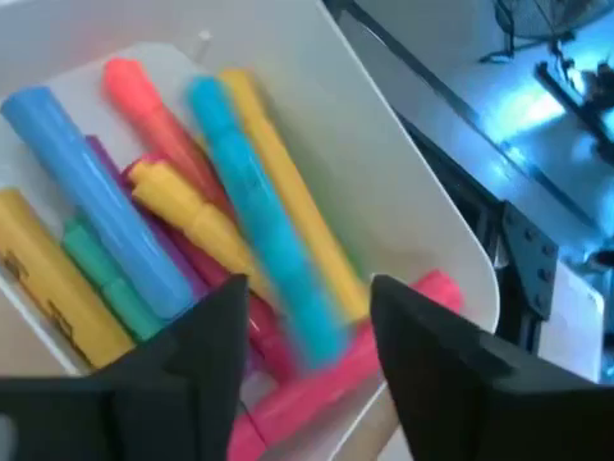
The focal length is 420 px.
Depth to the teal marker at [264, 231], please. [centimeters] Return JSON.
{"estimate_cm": 15.7}
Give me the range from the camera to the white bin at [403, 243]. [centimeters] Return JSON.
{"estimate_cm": 18.6}
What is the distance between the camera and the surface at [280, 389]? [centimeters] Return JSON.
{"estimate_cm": 16.2}
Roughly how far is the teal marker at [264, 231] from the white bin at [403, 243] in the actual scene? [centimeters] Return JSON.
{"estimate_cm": 6.6}
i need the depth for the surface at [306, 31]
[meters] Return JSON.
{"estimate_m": 0.159}
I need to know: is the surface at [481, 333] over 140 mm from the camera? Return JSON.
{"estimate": false}
